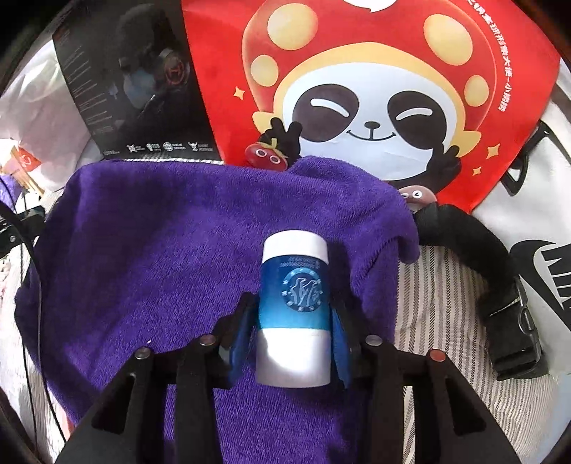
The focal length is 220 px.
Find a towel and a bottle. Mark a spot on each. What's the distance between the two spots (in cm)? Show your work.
Towel: at (161, 250), depth ≈ 14.2 cm
Bottle: at (293, 314), depth ≈ 8.9 cm
Difference across the image ≈ 10.0 cm
Depth difference = 14.2 - 8.9 = 5.3 cm
Total distance = √(difference across the image² + depth difference²) = √(10.0² + 5.3²) = 11.3 cm
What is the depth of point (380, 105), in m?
0.10
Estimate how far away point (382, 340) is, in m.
0.07
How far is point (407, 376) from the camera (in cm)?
6.1
